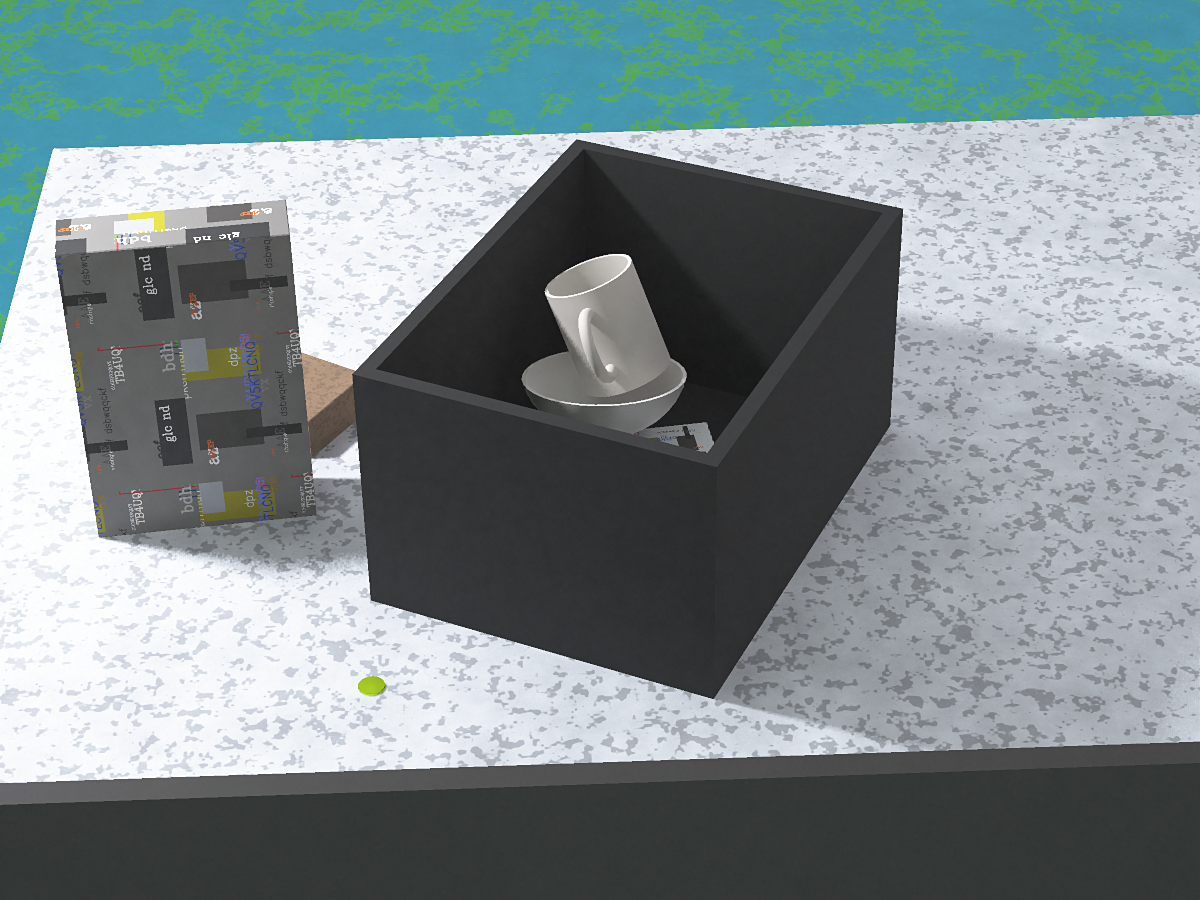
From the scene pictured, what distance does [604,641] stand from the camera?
2.06 meters

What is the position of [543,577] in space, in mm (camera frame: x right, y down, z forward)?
(-44, 98, 2047)

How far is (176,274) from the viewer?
2084mm

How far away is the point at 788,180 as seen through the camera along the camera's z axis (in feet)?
8.82

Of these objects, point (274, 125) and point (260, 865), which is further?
point (274, 125)

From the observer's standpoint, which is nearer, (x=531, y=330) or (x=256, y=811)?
(x=256, y=811)

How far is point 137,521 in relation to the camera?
7.264ft

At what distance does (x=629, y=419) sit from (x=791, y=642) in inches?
8.84

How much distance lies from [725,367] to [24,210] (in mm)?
1858

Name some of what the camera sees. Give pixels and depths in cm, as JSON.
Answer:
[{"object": "mug", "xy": [608, 325], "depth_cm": 216.2}, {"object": "coin", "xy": [371, 685], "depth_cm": 205.6}]

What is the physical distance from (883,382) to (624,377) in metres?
0.24

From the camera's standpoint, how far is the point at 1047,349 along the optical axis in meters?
2.43

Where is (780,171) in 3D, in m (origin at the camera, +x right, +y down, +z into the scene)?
(0.184, -0.283, 2.704)

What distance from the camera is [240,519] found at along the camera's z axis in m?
2.23

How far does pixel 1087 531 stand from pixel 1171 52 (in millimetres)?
2257

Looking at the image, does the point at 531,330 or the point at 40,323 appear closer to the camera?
the point at 531,330

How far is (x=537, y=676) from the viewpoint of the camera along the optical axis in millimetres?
2065

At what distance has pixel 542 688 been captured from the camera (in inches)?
80.85
